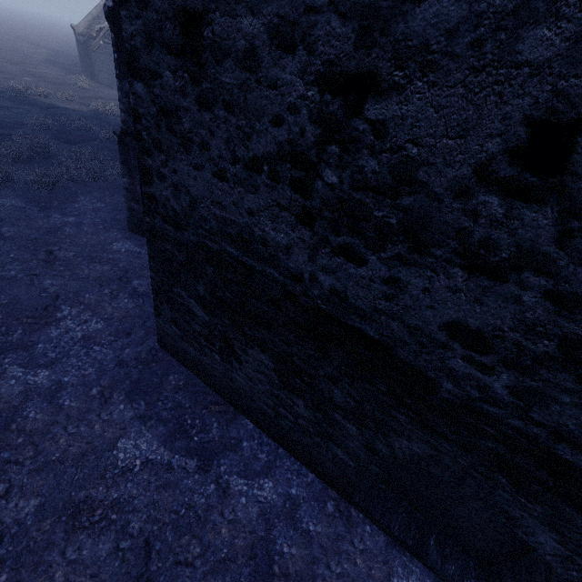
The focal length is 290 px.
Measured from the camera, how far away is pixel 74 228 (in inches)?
267

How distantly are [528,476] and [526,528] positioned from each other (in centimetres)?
56

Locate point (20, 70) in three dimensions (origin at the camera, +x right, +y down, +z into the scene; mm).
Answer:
(-19669, -16032, 21156)

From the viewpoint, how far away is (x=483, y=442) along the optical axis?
79.9 inches

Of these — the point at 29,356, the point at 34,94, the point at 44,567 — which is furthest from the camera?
the point at 34,94

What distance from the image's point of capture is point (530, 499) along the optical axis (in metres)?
2.02

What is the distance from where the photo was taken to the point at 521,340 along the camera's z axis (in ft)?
5.27

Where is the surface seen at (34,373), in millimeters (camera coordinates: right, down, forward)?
(-3464, 1110, 3924)

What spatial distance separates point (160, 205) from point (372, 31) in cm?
246

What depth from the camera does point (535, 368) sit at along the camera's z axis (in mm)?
1631

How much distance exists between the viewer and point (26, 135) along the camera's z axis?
32.7ft

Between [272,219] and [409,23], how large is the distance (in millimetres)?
1336

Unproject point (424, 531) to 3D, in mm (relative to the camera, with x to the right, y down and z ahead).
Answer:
(1483, 2677, 3238)

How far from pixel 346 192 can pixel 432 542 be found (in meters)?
3.81

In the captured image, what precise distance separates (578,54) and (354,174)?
98 cm

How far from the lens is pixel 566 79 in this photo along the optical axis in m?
1.12

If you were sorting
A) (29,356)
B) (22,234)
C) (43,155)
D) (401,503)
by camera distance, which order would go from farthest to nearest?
(43,155) → (22,234) → (29,356) → (401,503)

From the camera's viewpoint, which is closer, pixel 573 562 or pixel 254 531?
pixel 573 562

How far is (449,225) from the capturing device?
1.56 m

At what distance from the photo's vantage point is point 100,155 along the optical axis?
10188mm

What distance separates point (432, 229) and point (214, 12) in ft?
6.38

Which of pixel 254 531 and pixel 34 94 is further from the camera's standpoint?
pixel 34 94

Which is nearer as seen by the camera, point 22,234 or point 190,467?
point 190,467
